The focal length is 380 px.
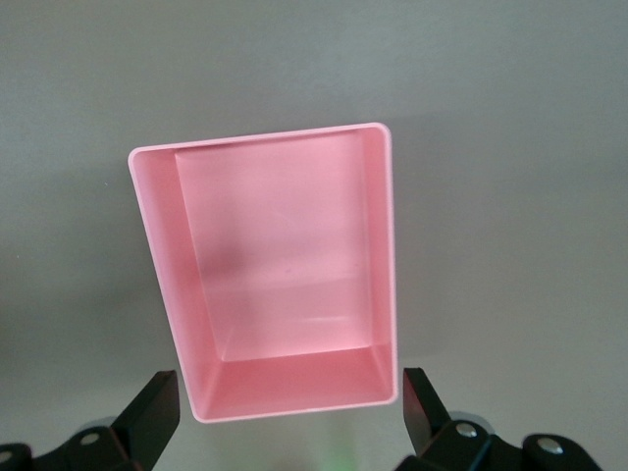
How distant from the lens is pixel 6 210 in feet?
1.473

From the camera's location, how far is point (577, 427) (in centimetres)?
60.3

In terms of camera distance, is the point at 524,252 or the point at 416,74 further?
the point at 524,252

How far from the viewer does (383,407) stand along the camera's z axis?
1.878 ft

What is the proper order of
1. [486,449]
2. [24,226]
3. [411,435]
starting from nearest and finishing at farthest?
[486,449] → [411,435] → [24,226]

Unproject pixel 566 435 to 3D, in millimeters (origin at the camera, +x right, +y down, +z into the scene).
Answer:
(404, 320, 608)

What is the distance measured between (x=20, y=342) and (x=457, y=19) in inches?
26.61

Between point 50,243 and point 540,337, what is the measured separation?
2.196 ft

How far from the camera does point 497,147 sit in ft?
1.475

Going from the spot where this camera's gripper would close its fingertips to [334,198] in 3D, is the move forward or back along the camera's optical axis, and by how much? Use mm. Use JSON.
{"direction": "forward", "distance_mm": 299}

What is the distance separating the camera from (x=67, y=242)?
1.528 feet

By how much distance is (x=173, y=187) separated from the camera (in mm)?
431

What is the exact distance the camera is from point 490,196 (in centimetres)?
46.9

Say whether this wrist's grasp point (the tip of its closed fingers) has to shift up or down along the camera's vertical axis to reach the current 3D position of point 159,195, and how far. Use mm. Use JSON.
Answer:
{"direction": "up", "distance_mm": 103}

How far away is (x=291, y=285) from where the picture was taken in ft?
1.639

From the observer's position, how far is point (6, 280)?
1.568 feet

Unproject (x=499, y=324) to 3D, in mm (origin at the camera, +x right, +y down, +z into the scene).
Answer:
(259, 123, 532)

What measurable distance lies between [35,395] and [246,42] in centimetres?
56.0

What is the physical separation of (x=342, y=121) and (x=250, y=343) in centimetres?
32.0

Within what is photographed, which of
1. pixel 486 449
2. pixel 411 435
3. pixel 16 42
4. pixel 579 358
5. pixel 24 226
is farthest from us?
pixel 579 358

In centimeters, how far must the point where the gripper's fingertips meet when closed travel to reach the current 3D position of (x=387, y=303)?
28.0

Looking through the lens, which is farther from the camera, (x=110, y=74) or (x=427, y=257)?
(x=427, y=257)

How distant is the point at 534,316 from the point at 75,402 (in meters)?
0.669

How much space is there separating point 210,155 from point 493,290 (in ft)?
1.333

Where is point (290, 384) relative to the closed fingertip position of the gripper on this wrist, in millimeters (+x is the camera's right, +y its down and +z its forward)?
(-22, 129, 323)

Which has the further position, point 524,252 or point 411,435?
point 524,252

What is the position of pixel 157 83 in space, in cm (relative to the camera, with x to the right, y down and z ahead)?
(-17.3, -16.7, 41.1)
